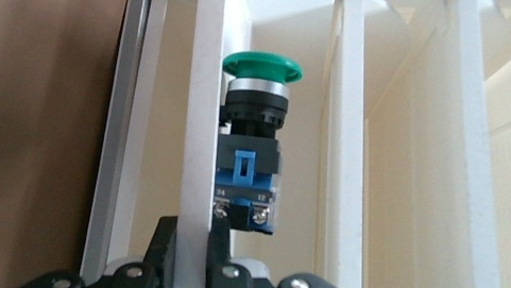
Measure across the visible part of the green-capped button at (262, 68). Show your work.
Real span: about 1.1 cm
Opposite edges: (261, 79), (265, 53)
Span in pixels = sqrt((265 - 261)^2 + (79 - 53)^2) = 26 px
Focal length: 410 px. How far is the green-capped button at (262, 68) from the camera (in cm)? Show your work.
Distance from the camera = focal length * real span / span in pixels = 410 * 1.1 / 26 = 17.3 cm
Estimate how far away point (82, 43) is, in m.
0.236
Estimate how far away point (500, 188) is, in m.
0.268
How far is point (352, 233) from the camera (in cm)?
22.8
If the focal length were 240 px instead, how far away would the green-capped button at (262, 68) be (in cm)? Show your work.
Distance from the camera = focal length * real span / span in pixels = 240 * 1.1 / 26 = 10.2 cm
